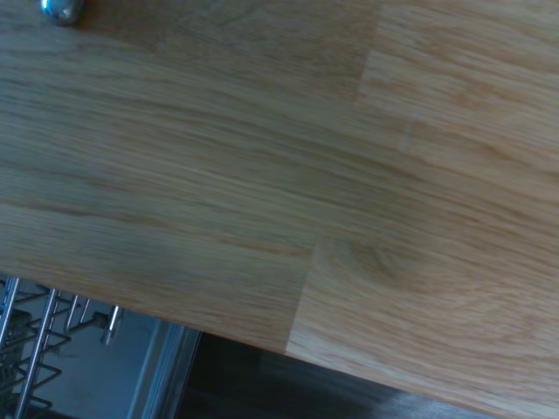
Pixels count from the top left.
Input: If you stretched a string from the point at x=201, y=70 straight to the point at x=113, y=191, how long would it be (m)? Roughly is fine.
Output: 0.05 m
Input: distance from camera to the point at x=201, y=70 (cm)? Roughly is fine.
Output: 19 cm
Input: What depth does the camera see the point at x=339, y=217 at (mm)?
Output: 189 mm
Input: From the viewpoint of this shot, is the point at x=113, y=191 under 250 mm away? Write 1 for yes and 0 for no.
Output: 1
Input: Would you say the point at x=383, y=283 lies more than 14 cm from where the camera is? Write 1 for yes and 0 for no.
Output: 1
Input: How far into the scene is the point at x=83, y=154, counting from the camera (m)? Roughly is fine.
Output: 0.19 m
